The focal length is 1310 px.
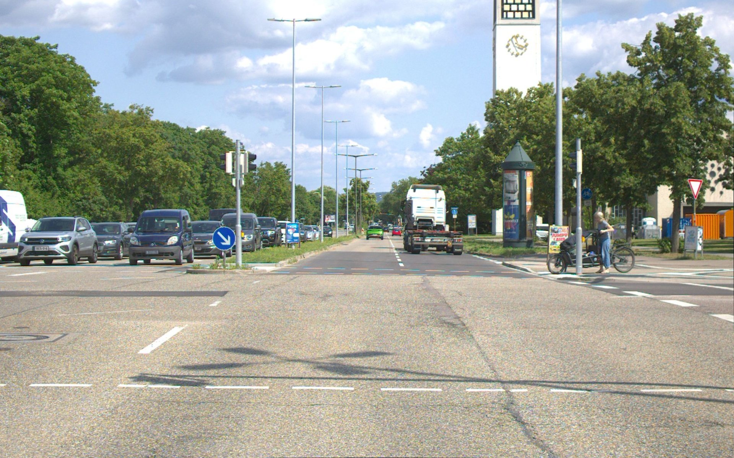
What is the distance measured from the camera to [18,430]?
8674 millimetres

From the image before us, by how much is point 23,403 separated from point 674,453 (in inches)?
186

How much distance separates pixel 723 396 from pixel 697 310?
7.96 metres

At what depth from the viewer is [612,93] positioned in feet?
213

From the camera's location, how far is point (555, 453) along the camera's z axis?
8.19 meters

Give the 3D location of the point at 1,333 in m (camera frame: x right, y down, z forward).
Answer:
(-4.06, 1.21, 14.65)

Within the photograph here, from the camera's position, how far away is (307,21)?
189 ft

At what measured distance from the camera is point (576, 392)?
1062 centimetres

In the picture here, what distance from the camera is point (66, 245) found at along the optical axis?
1603 inches

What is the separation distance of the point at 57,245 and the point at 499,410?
32941mm

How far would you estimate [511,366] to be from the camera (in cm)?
1224

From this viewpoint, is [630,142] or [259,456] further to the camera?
[630,142]

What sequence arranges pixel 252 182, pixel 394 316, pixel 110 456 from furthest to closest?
1. pixel 252 182
2. pixel 394 316
3. pixel 110 456

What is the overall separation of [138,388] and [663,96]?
45487mm

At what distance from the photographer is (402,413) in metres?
9.45

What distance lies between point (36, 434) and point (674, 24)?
48.6m

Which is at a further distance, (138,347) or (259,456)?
(138,347)

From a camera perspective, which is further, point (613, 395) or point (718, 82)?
point (718, 82)

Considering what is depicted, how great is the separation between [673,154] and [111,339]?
139 ft

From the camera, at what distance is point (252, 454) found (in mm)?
7973

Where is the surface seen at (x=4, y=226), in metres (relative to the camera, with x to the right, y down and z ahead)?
(-11.83, 0.07, 43.00)

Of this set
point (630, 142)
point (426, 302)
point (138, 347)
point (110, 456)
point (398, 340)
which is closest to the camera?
point (110, 456)

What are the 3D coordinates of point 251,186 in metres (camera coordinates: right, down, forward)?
(-3.08, -1.02, 35.69)
